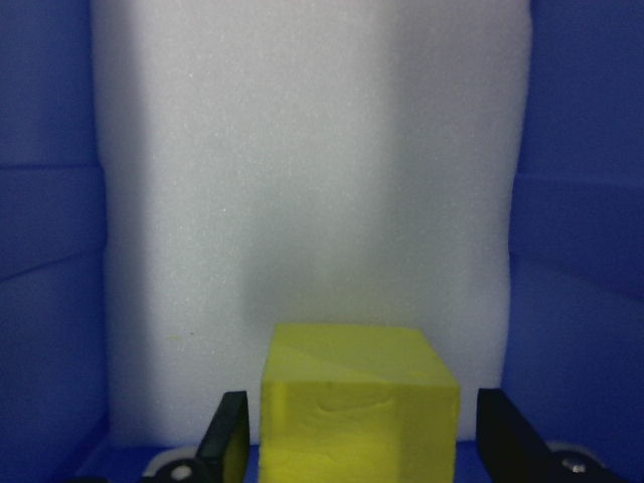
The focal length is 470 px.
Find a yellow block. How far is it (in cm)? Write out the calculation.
Location: (357, 401)
Opposite edges: (261, 403), (459, 403)
Size in the image = 459 - 261 = 198 px
True size ~ 6.0 cm
Distance = focal length * true size / size in the image = 470 * 6.0 / 198 = 14.2 cm
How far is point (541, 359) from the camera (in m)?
0.176
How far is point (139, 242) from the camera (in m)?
0.191
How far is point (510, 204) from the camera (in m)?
0.194
